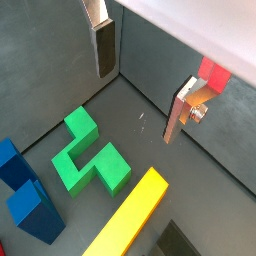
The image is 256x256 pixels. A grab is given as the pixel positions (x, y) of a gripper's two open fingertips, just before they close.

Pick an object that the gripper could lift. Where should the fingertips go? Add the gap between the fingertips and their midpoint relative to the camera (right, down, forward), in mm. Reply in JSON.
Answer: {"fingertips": [[54, 177], [78, 164]], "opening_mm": 47, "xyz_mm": [-113, 60, 301]}

